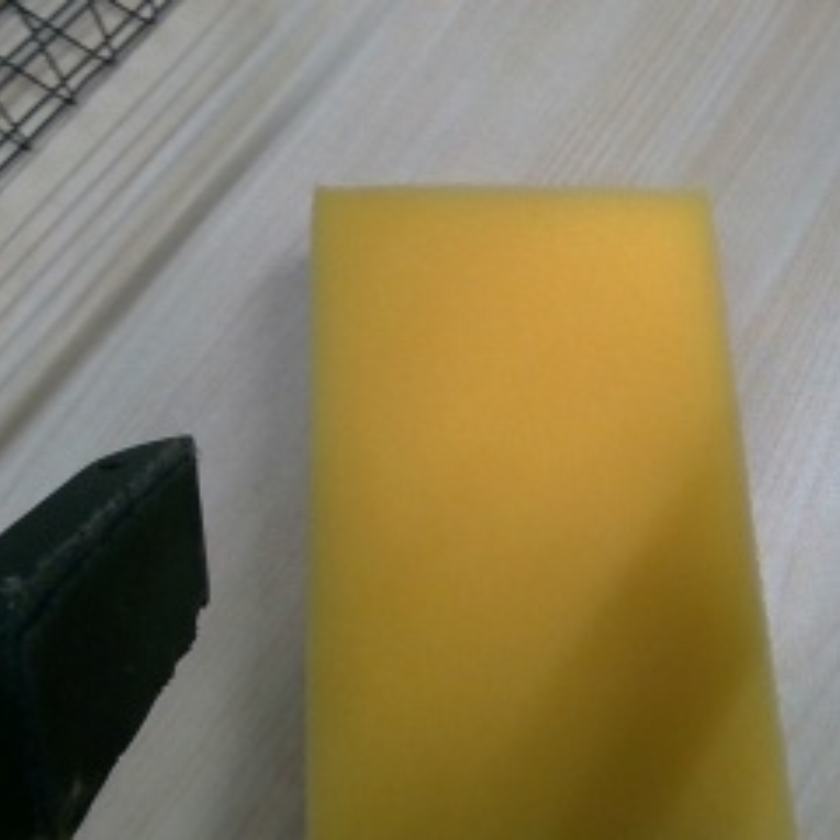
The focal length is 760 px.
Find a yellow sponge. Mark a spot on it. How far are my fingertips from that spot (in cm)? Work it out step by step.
Where the fingertips would meet: pixel (534, 470), depth ~ 11.4 cm
Yellow sponge: pixel (544, 708), depth ~ 10.9 cm
Ahead = object depth - fingertip depth = 10.9 - 11.4 = -0.5 cm
Right of the fingertips ~ 0.1 cm
Down from the fingertips ~ 3.4 cm
Total distance = sqrt(ahead**2 + right**2 + down**2) = sqrt((-0.5)**2 + 0.1**2 + 3.4**2) = 3.4 cm
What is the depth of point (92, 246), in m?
0.153
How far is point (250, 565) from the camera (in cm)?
14.2
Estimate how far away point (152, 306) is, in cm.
15.2
